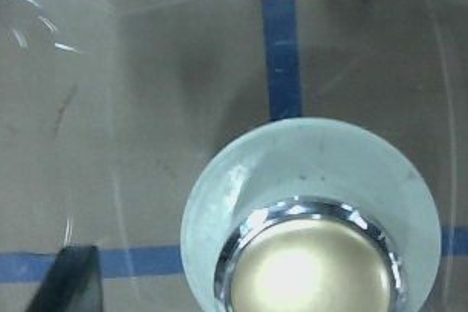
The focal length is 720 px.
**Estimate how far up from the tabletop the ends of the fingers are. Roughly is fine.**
I'd estimate 7 cm.

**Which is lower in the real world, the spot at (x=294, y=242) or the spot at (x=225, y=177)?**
The spot at (x=225, y=177) is lower.

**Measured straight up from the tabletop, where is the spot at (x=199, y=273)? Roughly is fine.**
It's 5 cm up.

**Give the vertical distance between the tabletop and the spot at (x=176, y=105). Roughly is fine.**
It's 0 cm up.

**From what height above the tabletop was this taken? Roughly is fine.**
The camera is at 22 cm.

